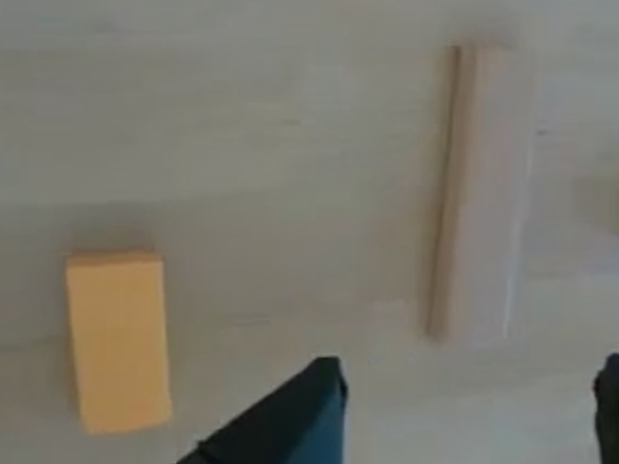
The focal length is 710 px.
1. how far away is the spot at (x=467, y=123) from the camera in this shot
(Unit: centimetres)
27.9
2. Find the table. Give the pixel, then the depth in centimetres. It may not be in the frame, in which case answer "can't see it".
(x=125, y=112), 24.2 cm
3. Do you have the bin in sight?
no
4. Please compute the straight-line distance between the spot at (x=478, y=375) and the spot at (x=3, y=325). (Unit: centimetres)
19.8
